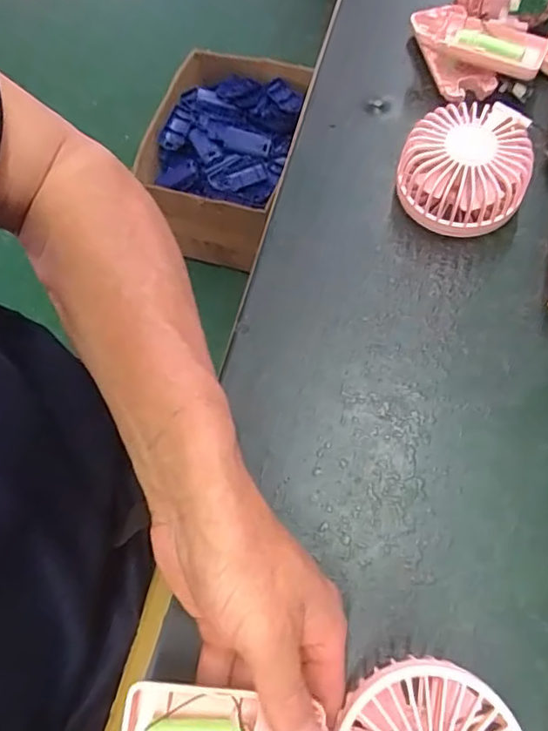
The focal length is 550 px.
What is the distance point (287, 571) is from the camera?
0.246m

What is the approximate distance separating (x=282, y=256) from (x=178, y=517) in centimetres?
20.6

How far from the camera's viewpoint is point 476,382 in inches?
13.31

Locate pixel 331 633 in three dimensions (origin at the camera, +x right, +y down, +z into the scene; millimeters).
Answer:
(28, 128, 257)

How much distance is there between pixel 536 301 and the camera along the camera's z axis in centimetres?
35.4

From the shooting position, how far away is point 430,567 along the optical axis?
303 millimetres

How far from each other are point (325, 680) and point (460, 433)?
0.158 m

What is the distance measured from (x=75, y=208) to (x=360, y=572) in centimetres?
25.7

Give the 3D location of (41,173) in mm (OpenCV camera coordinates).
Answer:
(-128, -106, 313)

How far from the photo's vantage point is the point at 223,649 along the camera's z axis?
28.1 cm

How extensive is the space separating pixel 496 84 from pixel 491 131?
0.090 meters

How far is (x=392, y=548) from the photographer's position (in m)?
0.310

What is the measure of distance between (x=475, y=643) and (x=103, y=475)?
237 millimetres

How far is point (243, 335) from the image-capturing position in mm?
369

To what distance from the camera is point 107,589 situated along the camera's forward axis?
35.1cm

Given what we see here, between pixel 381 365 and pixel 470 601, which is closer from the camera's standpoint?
pixel 470 601

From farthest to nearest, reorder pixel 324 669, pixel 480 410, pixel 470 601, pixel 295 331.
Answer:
pixel 295 331, pixel 480 410, pixel 470 601, pixel 324 669

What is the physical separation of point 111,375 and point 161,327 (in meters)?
0.038

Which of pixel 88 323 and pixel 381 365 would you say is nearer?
pixel 88 323

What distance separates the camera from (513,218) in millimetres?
371

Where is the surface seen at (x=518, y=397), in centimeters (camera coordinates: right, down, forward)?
(15.4, 2.1, 33.3)

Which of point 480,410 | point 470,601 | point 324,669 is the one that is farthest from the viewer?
point 480,410

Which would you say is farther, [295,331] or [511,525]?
[295,331]
